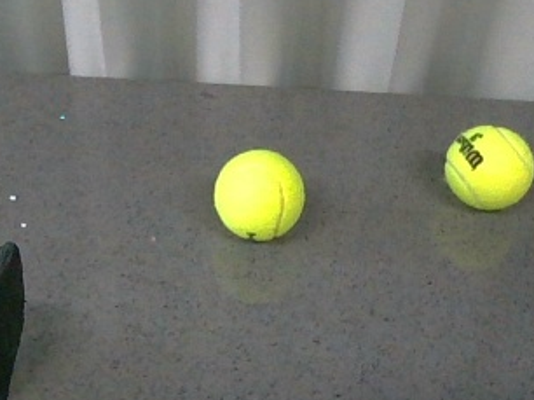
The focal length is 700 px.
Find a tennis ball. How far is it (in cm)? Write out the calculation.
Pixel: (489, 161)
Edges: (490, 126), (490, 210)
Size in pixels = 210 - 126 = 84 px
Real size ≈ 6.7 cm
Distance from the camera = focal length · real size / size in pixels = 700 · 6.7 / 84 = 55.8 cm
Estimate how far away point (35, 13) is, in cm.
73.4
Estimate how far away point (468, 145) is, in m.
0.556
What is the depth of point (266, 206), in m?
0.496
